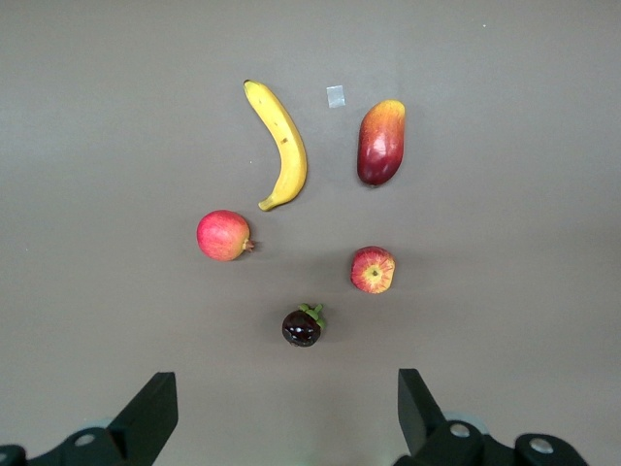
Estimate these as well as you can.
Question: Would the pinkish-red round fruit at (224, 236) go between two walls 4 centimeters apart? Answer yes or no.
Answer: no

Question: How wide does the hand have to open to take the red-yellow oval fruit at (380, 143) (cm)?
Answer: 6.3 centimeters

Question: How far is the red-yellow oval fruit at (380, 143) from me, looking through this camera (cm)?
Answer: 50.9 centimeters

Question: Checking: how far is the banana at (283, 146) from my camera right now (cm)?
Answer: 54.4 centimeters

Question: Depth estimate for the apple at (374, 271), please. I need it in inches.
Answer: 21.3 inches

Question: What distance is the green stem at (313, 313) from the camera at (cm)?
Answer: 59.5 centimeters

